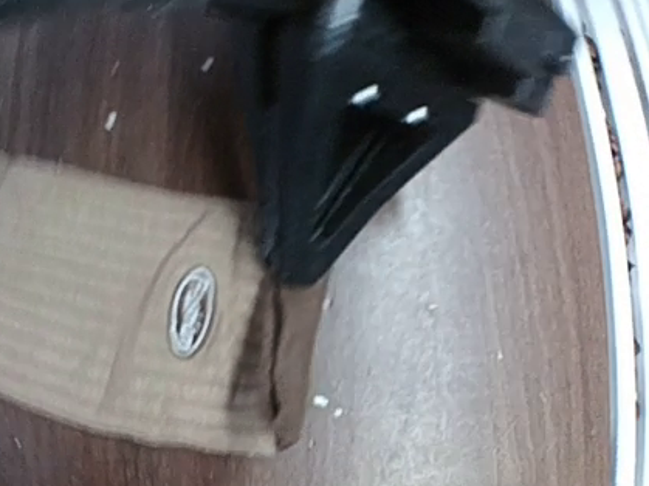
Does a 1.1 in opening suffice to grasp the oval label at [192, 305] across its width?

yes

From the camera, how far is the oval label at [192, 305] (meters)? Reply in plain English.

The camera sees the oval label at [192, 305] at a depth of 0.168 m.

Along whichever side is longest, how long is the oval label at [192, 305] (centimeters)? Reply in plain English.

The length of the oval label at [192, 305] is about 3.1 cm.

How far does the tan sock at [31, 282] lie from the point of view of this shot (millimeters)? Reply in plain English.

The tan sock at [31, 282] sits 158 mm from the camera.

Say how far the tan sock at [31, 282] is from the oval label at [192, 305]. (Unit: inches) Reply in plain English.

The tan sock at [31, 282] and the oval label at [192, 305] sit about 2.2 in from each other.

